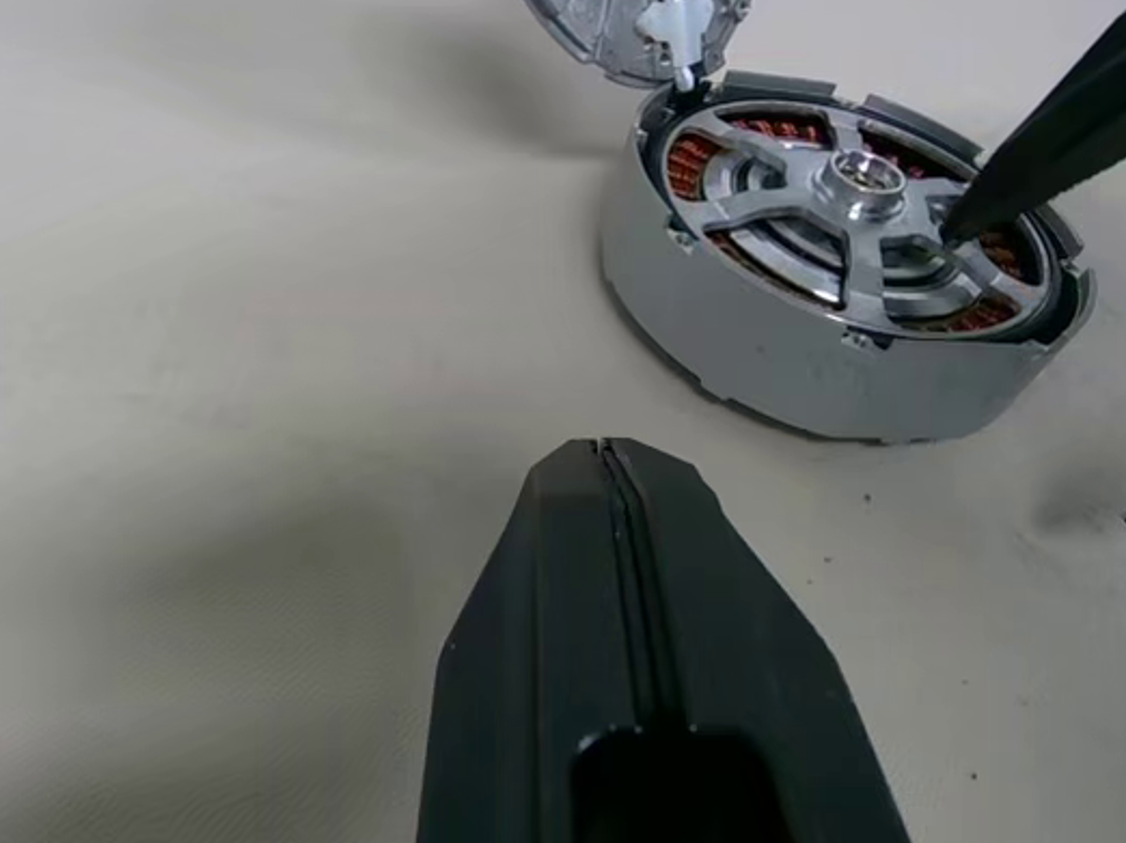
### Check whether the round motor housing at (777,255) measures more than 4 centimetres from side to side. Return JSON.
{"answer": true}

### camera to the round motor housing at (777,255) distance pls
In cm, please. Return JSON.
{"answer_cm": 16.0}

